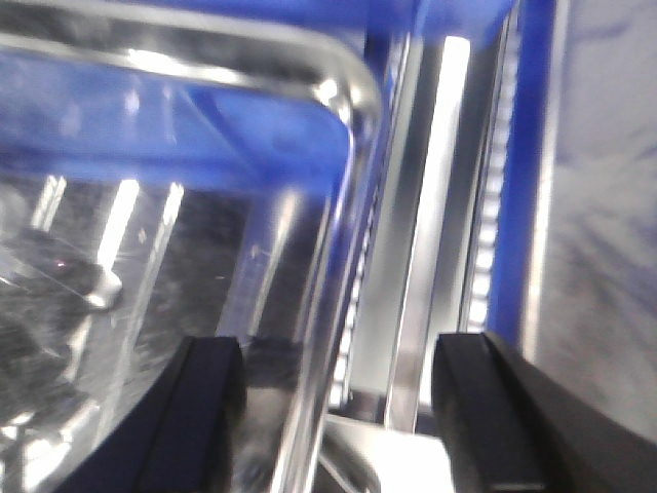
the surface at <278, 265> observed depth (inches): 11.2
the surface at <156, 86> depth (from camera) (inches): 9.2
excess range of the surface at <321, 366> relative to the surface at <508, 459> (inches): 5.6
